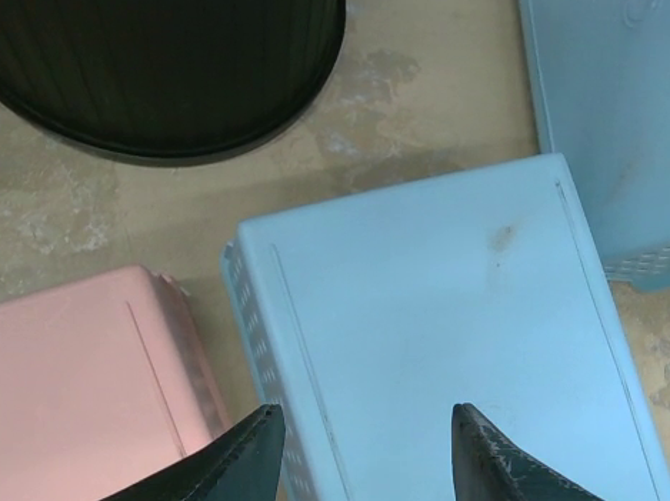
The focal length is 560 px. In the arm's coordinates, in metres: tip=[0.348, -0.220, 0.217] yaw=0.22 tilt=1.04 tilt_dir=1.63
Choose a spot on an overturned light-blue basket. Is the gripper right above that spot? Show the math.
Overturned light-blue basket: pixel (433, 347)
Spot straight below the gripper: (308, 420)
Offset right in the image ≈ 0.061 m
Offset up in the image ≈ 0.038 m
Image right, in the arm's axes = (cos(yaw), sin(yaw)) = (cos(0.22), sin(0.22)) = (0.976, 0.218)
Image up, in the arm's axes = (-sin(yaw), cos(yaw)) = (-0.218, 0.976)
Move = offset right × image right + offset up × image up = 0.061 × (0.976, 0.218) + 0.038 × (-0.218, 0.976) = (0.051, 0.050) m
New position = tip + move = (0.348, -0.220) + (0.051, 0.050) = (0.399, -0.170) m
Length of the move = √(0.051² + 0.050²) = 0.071 m
Lined up (within 0.02 m)? 0.071 ≥ 0.02, so no
